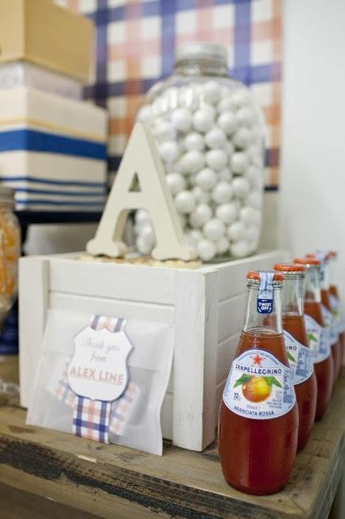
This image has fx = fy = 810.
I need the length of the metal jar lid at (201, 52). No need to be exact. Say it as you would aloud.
Six centimetres

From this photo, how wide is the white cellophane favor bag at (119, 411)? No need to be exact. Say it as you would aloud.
Twelve centimetres

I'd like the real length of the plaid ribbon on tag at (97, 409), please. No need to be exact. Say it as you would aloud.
Eleven centimetres

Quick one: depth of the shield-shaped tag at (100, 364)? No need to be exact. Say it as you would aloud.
Seventy-five centimetres

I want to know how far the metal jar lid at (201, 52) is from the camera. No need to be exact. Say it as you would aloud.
Ninety centimetres

